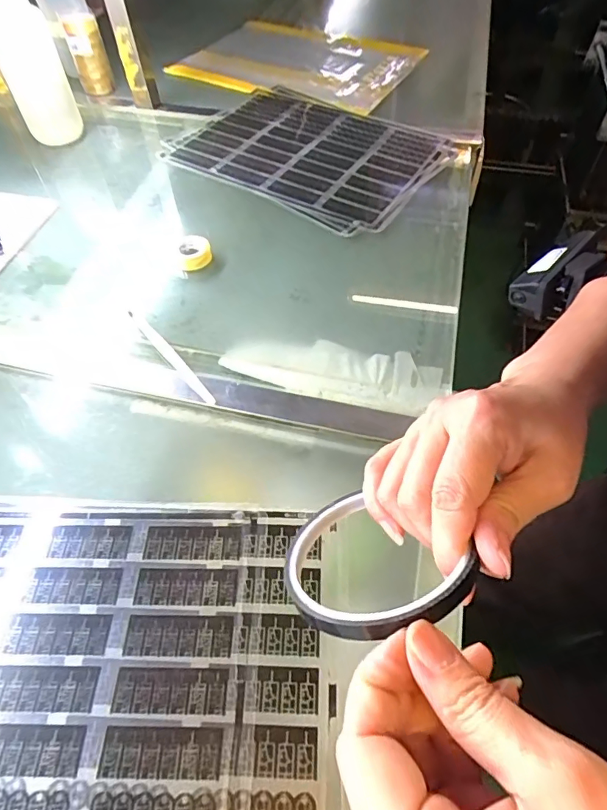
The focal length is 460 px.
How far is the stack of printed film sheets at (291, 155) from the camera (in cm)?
64.0
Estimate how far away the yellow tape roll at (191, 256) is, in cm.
50.9
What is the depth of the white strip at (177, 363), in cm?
43.1
